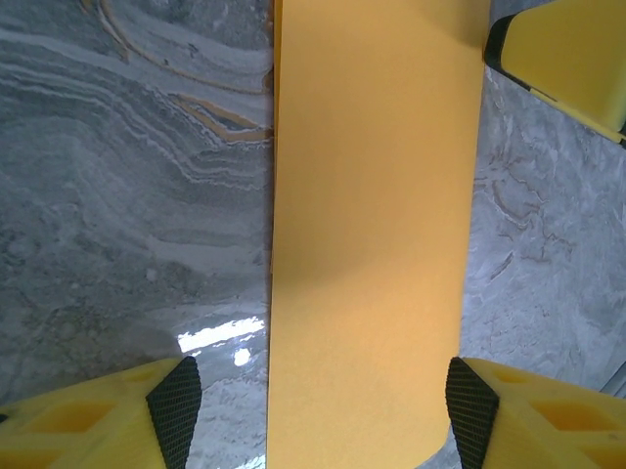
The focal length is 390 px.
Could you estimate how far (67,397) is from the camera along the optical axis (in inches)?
2.72

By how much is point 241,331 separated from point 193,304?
0.056 feet

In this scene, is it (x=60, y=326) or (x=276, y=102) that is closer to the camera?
(x=60, y=326)

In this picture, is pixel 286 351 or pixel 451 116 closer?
pixel 286 351

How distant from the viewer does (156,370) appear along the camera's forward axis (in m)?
0.080

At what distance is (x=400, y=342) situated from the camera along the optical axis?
15.5 cm

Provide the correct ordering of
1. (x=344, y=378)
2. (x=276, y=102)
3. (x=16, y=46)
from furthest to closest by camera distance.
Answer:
(x=344, y=378)
(x=276, y=102)
(x=16, y=46)

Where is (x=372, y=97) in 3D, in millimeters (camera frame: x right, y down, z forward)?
(17, -43, 119)

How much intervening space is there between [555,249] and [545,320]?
0.052 metres

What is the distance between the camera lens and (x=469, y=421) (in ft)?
0.265

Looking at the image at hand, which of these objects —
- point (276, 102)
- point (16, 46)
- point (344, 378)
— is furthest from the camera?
point (344, 378)

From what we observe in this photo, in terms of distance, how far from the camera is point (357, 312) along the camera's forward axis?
13.4cm

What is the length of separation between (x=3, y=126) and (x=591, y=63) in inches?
5.02

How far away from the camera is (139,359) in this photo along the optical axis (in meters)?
0.088

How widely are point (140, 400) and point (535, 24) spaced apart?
131mm

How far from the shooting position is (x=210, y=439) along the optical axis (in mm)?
105

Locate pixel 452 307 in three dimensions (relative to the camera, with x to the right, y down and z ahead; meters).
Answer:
(0.062, 0.033, 0.176)

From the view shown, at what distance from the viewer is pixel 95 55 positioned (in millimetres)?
72

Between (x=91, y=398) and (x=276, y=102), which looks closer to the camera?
(x=91, y=398)

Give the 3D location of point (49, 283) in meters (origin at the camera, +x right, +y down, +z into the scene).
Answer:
(-0.052, 0.010, 0.074)

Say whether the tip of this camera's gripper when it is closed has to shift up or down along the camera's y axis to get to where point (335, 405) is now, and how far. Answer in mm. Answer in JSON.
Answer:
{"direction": "down", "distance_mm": 26}

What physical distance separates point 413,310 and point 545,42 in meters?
0.101

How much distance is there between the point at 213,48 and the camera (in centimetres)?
8.6

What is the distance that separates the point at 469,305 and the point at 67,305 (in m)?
0.168

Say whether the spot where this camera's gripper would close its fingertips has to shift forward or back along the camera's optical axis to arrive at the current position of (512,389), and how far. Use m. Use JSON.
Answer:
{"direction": "back", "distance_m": 0.021}

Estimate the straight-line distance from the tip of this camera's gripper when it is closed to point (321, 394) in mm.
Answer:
43

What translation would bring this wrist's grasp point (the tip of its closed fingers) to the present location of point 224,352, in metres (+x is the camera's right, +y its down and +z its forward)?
(-0.026, -0.004, 0.010)
